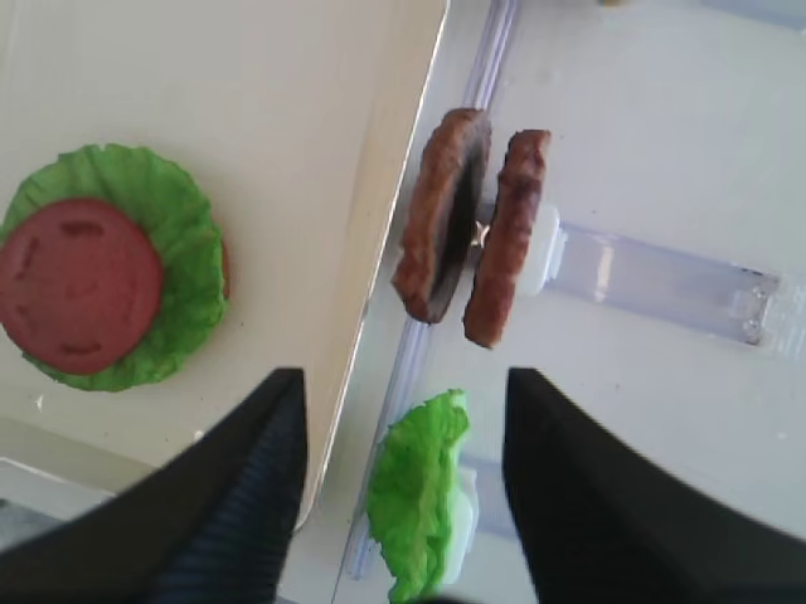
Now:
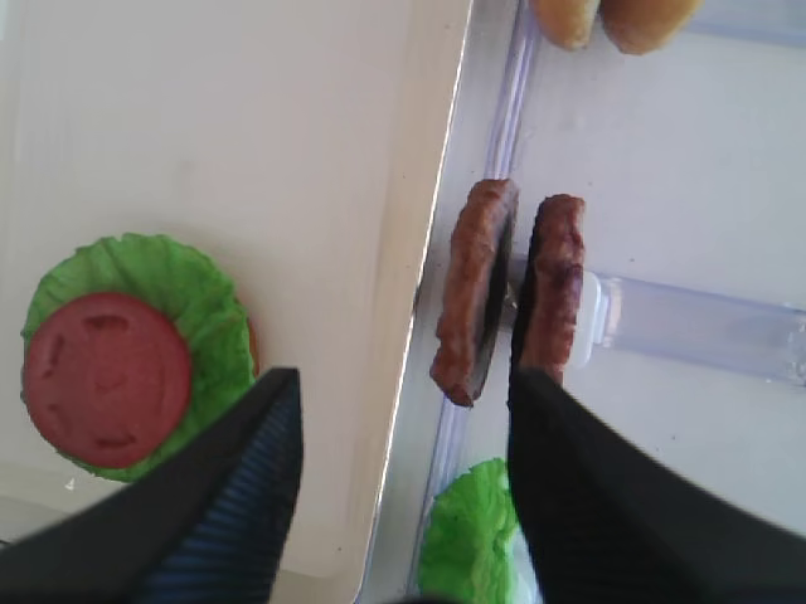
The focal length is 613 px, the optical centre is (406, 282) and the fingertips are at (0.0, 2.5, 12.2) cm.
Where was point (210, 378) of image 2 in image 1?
[181, 293]
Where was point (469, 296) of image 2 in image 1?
[433, 205]
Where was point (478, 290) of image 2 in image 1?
[443, 199]
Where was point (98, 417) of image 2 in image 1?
[66, 322]
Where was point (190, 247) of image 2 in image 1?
[171, 162]
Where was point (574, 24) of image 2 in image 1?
out of view
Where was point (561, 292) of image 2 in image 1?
[519, 203]
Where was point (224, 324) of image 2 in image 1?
[199, 240]
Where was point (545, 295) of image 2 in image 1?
[504, 205]
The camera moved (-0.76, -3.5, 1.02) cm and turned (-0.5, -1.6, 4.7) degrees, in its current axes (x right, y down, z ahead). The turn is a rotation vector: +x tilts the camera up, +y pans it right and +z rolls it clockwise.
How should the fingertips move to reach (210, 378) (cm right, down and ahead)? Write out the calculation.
Match in image 1: (181, 293)
Lens distortion: small
Without the rotation = (181, 293) rotated by (0.5, 1.6, -4.7) degrees = (202, 305)
Disparity in y = 305 − 378 = -73 px
Pixels from centre = 305 − 282 = 23 px
Depth = (focal length × move down − pixels from centre × move ahead) ÷ disparity = (613 × (-3.5) − 23 × 1.02) ÷ (-73) = (-2145.5 − 23.46) ÷ (-73) = -2168.96 ÷ (-73) = 29.7 cm
Right of the camera = (x − centre x) × depth ÷ focal length = (210 − 406) × 29.7 ÷ 613 = -9.5 cm
Down from the camera = (y − centre y) × depth ÷ focal length = (378 − 282) × 29.7 ÷ 613 = 4.7 cm
From the fingertips = (right, down, depth) − fingertips = (-9.5, 4.7, 29.7) − (0.0, 2.5, 12.2) = (-9.5, 2.2, 17.5) cm
Between the fingers? no
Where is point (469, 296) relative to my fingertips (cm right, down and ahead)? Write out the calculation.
Match in image 1: (433, 205)
Lens distortion: small
Without the rotation = (433, 205) rotated by (0.5, 1.6, -4.7) degrees = (444, 197)
Disparity in y = 197 − 296 = -99 px
Pixels from centre = 197 − 282 = -85 px
Depth = (focal length × move down − pixels from centre × move ahead) ÷ disparity = (613 × (-3.5) − (-85) × 1.02) ÷ (-99) = (-2145.5 − (-86.7)) ÷ (-99) = -2058.8 ÷ (-99) = 20.8 cm
Right of the camera = (x − centre x) × depth ÷ focal length = (469 − 406) × 20.8 ÷ 613 = 2.1 cm
Down from the camera = (y − centre y) × depth ÷ focal length = (296 − 282) × 20.8 ÷ 613 = 0.5 cm
From the fingertips = (right, down, depth) − fingertips = (2.1, 0.5, 20.8) − (0.0, 2.5, 12.2) = (2.1, -2.0, 8.6) cm
Between the fingers? no
